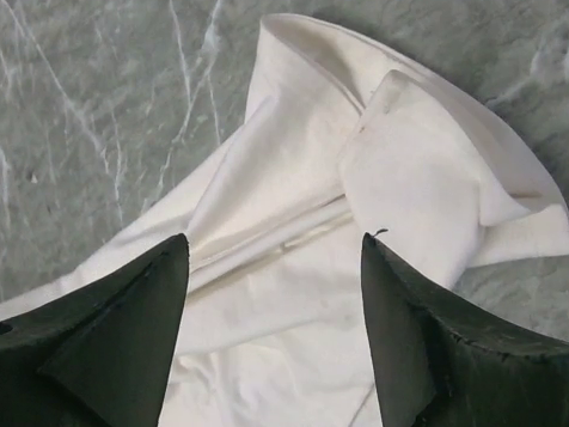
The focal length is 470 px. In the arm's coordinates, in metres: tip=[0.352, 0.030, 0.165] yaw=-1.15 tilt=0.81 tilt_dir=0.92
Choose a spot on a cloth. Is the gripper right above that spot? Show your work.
Cloth: pixel (355, 141)
Where the gripper would land: (382, 188)
Error right in the picture ≈ -0.015 m
Error up in the picture ≈ 0.024 m
Picture right, in the arm's axes = (cos(yaw), sin(yaw)) = (cos(-1.15), sin(-1.15)) = (0.408, -0.913)
Picture up, in the arm's axes = (-sin(yaw), cos(yaw)) = (0.913, 0.408)
Move = error right · picture right + error up · picture up = -0.015 · (0.408, -0.913) + 0.024 · (0.913, 0.408) = (0.016, 0.023) m
New position = tip + move = (0.352, 0.030) + (0.016, 0.023) = (0.368, 0.053) m
Length of the move = √(0.016² + 0.023²) = 0.028 m
Lined up (within 0.02 m)? 0.028 ≥ 0.02, so no
